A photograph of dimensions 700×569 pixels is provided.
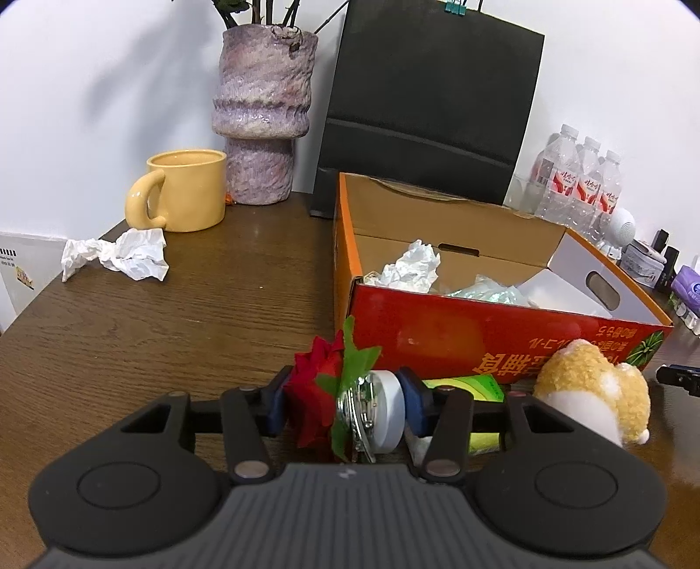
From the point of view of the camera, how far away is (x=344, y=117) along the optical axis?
0.349 metres

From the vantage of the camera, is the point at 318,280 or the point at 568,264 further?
the point at 568,264

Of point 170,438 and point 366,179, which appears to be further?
point 366,179

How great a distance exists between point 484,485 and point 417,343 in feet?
0.413

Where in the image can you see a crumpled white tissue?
(122, 257)

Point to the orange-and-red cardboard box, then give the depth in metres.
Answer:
(459,333), 0.173 metres

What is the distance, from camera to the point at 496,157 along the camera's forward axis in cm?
36.7

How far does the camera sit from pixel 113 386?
152 mm

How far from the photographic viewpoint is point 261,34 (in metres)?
0.275

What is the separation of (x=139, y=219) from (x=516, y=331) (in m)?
0.325

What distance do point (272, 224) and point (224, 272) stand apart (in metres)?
0.121

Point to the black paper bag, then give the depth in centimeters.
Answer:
(428, 100), 34.0 centimeters

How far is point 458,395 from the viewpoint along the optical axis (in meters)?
0.097

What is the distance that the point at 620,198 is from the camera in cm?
49.5

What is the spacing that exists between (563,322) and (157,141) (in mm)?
610

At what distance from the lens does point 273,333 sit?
220 millimetres

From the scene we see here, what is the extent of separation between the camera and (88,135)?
42.2 centimetres

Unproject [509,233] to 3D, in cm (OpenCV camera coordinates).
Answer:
(20.8, -7.7, 38.2)

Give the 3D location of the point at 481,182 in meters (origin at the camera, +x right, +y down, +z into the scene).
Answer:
(0.174, -0.145, 0.387)

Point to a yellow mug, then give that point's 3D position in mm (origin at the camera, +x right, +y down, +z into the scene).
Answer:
(188, 194), at (-166, -102, 299)
